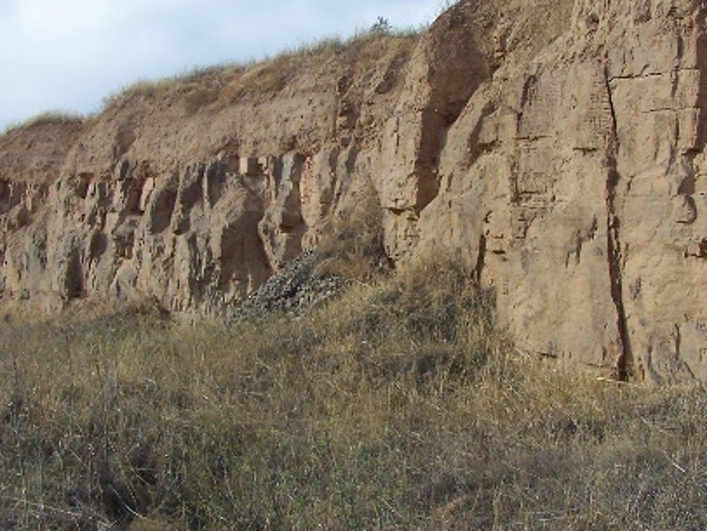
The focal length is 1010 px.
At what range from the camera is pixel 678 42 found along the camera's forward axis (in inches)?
357

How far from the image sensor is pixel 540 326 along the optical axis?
32.7 feet

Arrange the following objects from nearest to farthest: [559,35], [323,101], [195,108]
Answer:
[559,35] → [323,101] → [195,108]

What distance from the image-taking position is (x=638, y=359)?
29.3 feet

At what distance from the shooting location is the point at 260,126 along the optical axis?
16.9 metres

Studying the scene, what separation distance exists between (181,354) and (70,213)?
1129cm

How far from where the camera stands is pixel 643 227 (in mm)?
9081

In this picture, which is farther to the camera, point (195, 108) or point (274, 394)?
point (195, 108)

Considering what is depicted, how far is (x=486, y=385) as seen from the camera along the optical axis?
29.2 feet

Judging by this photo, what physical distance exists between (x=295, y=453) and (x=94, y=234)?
14.3m

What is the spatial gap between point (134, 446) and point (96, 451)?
252mm

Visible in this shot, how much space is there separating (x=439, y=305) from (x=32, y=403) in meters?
4.60

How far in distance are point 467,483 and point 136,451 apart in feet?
7.60

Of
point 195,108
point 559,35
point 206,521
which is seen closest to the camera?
point 206,521

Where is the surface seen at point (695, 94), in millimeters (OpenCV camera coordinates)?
(3011, -1503, 8850)

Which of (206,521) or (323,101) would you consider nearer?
(206,521)

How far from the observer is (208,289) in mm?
16244

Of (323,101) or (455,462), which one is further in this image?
(323,101)

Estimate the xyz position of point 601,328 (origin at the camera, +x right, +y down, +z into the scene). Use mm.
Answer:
(2274, 572, 9268)

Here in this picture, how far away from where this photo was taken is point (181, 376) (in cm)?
946

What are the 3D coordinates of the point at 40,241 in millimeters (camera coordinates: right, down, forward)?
(-6686, -528, 21764)

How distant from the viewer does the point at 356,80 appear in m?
15.5

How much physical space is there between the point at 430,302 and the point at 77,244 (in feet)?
36.7
